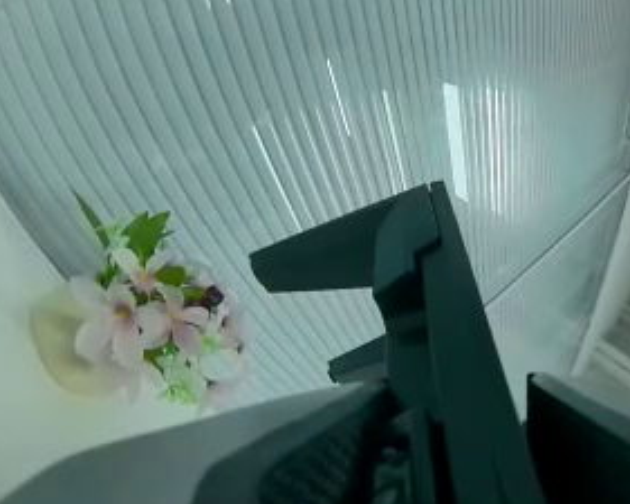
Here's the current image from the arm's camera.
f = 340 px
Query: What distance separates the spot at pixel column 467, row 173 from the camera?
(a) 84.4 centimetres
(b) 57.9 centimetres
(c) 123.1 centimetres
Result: (b) 57.9 centimetres
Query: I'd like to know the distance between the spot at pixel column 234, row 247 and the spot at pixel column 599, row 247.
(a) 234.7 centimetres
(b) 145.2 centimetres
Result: (b) 145.2 centimetres
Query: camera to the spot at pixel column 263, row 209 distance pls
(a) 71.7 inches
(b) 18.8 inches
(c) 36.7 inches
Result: (b) 18.8 inches
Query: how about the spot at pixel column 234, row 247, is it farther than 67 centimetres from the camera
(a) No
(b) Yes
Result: (a) No
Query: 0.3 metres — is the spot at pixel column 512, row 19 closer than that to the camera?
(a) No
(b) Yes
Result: (a) No
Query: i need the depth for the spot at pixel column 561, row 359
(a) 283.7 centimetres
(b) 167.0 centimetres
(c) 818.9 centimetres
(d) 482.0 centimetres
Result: (b) 167.0 centimetres
